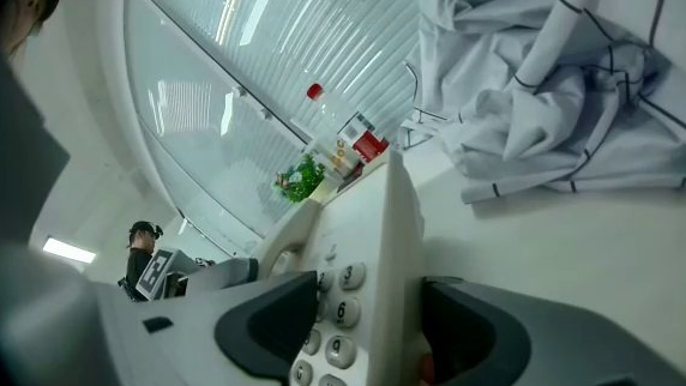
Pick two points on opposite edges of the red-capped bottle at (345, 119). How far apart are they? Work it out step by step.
Actual span ≈ 5.7 cm
Endpoints: (334, 131), (355, 110)
Span in pixels = √((355 − 334)² + (131 − 110)²) = 30 px
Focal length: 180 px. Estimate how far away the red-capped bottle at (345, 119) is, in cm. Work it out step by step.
Distance = focal length × actual span ÷ span in pixels = 180 × 5.7 ÷ 30 = 34.2 cm
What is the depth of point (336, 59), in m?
0.344
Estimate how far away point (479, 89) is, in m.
0.180
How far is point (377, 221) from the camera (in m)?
0.094
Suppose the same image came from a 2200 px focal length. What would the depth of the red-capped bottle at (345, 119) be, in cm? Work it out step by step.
Distance = focal length × actual span ÷ span in pixels = 2200 × 5.7 ÷ 30 = 418.0 cm
